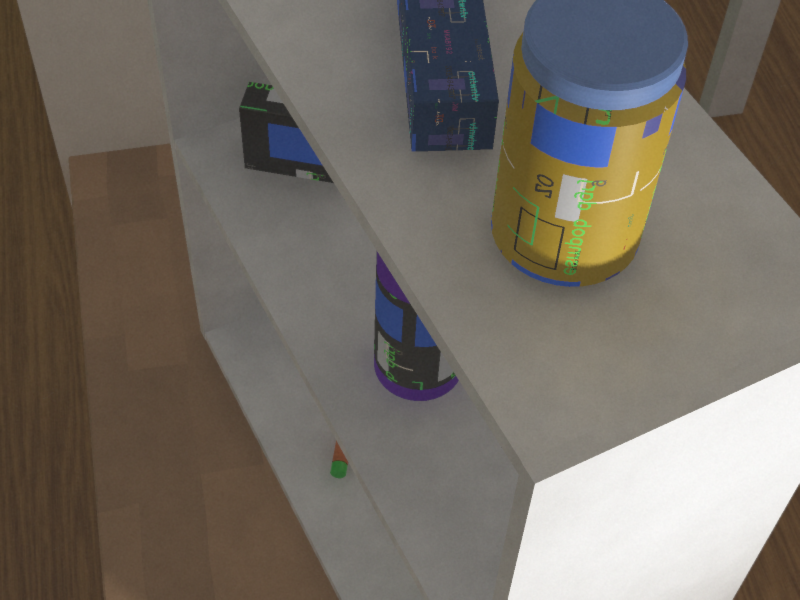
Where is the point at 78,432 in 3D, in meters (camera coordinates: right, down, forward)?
(-0.557, 0.229, 2.266)

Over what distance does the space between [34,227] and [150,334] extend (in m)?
1.327

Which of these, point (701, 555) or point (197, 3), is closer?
point (701, 555)

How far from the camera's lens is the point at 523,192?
1.970 feet

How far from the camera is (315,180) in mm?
1045

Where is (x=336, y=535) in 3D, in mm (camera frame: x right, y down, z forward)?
(-56, 209, 1163)

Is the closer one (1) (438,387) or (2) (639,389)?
(2) (639,389)

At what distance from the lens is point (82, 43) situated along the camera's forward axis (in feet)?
4.312

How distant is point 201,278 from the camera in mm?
1221

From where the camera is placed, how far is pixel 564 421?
598 millimetres

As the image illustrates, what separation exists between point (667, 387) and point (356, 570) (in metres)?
0.590

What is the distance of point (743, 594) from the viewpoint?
6.969 feet

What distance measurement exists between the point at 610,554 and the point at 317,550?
495 mm

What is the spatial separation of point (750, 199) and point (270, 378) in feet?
2.185

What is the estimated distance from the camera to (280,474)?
1.197 metres

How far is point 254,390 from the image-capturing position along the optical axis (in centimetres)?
125.0

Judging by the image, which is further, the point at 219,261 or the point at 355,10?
the point at 219,261
